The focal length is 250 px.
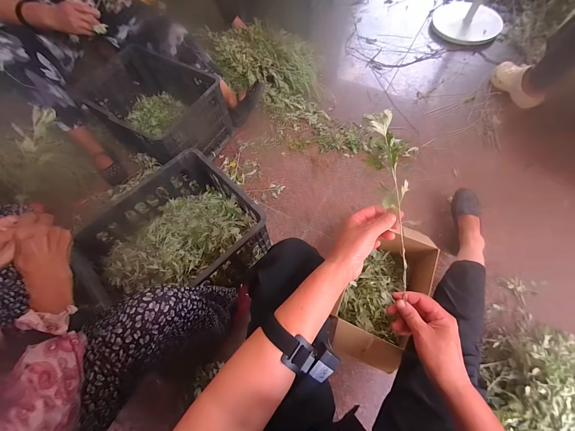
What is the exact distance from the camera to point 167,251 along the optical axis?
0.711m

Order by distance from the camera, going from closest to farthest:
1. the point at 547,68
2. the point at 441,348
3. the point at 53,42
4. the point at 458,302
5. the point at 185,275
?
the point at 441,348 → the point at 458,302 → the point at 185,275 → the point at 53,42 → the point at 547,68

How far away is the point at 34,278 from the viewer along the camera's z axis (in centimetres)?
35.1

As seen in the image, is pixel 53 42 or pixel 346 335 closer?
pixel 346 335

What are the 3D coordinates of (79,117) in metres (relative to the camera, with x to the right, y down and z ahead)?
(-0.763, -0.358, 0.908)

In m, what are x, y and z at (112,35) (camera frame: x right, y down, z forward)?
(-0.655, -0.674, 0.930)

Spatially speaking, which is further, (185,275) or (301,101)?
(301,101)

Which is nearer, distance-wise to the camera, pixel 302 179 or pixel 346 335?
pixel 346 335

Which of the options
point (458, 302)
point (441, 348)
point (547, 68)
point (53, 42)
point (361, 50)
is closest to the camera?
point (441, 348)

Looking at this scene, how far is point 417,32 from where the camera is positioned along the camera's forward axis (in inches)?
50.47

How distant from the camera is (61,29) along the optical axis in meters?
0.688

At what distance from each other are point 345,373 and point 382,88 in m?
1.169

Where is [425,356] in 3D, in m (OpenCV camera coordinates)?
(0.180, 0.183, 0.323)

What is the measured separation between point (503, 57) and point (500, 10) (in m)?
0.330

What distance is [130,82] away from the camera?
1.009 m

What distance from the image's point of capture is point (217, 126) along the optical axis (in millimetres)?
991

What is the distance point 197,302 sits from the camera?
473 millimetres

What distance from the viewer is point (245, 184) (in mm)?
983

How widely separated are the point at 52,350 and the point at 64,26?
84.2 cm

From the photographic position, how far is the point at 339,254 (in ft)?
1.066

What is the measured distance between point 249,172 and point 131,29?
2.320 ft

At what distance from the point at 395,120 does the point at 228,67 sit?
78.6 centimetres

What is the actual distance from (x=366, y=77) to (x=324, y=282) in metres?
1.213
